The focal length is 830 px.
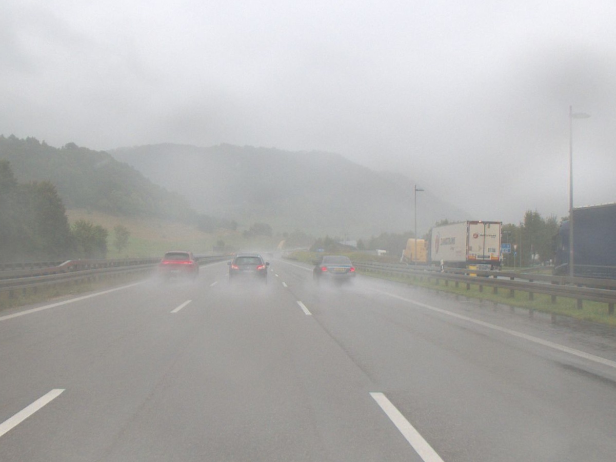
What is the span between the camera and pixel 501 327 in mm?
17873

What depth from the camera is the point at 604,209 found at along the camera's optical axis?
36932 millimetres

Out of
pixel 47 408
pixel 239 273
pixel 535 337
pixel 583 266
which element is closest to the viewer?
pixel 47 408

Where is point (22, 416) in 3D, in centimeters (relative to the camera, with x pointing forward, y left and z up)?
(751, 264, -163)

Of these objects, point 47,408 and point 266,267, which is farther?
point 266,267

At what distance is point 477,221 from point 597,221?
24598 mm

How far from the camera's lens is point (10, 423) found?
7.22 m

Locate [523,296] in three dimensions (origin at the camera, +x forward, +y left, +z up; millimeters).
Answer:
(28356, -7295, -2111)

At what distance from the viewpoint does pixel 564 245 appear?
41.7m

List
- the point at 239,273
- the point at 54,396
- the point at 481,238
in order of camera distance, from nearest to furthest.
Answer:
1. the point at 54,396
2. the point at 239,273
3. the point at 481,238

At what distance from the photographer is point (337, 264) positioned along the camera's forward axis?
38964mm

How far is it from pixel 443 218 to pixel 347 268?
83.6 feet

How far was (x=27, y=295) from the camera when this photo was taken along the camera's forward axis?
83.9ft

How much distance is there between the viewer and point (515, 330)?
17.0 metres

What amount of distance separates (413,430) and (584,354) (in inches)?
271

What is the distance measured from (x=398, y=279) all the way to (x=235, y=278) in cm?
1482

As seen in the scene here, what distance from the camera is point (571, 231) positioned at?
40.8 meters

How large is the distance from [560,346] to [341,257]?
81.9 ft

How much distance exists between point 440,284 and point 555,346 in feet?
84.6

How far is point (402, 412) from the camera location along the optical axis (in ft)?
26.3

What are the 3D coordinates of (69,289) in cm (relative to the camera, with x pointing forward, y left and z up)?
(3092, 902, -213)

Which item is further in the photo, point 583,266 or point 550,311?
point 583,266

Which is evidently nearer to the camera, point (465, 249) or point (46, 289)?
point (46, 289)
